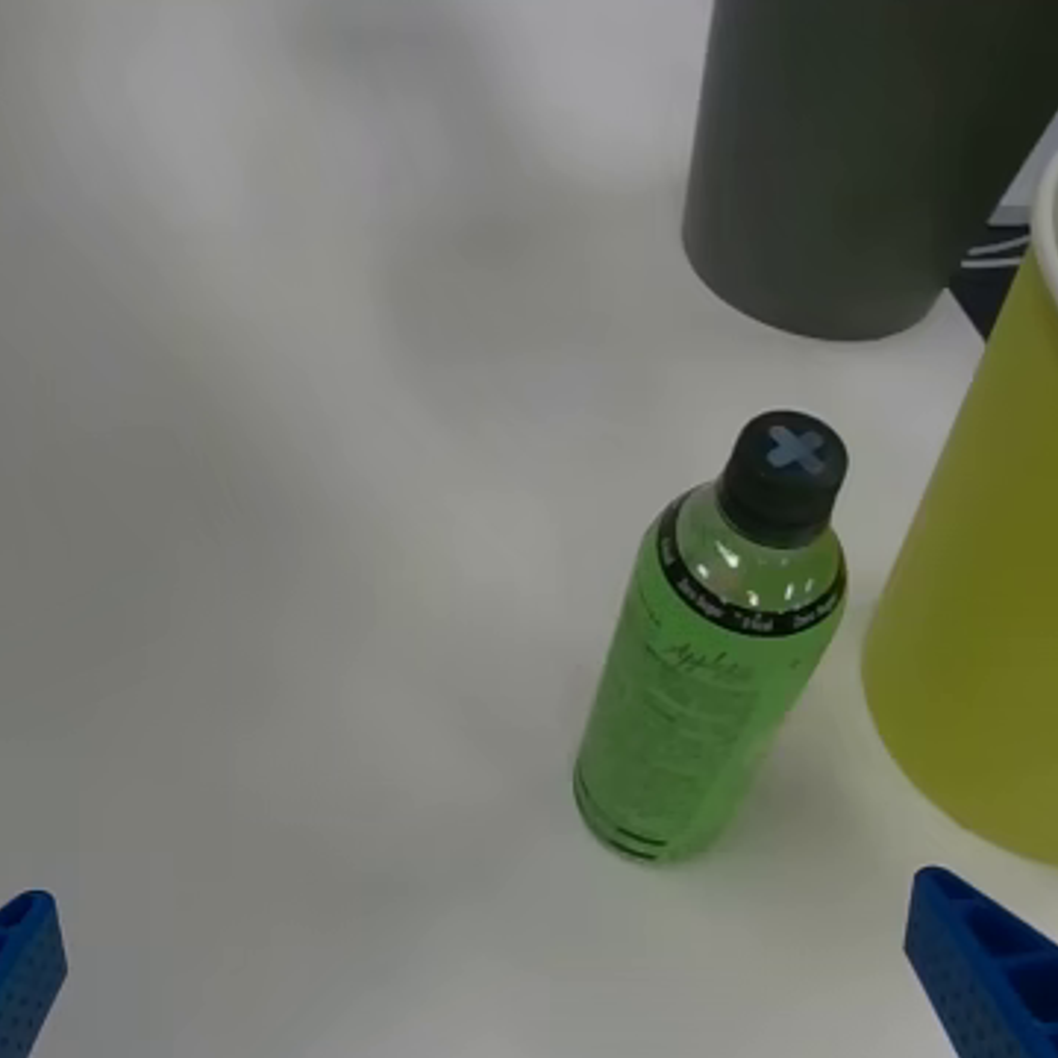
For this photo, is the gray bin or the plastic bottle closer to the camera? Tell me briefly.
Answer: The plastic bottle, by the look of it.
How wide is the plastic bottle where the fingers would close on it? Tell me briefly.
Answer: About 2.4 inches.
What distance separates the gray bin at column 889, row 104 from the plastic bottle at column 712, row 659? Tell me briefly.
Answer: Roughly 12.6 inches.
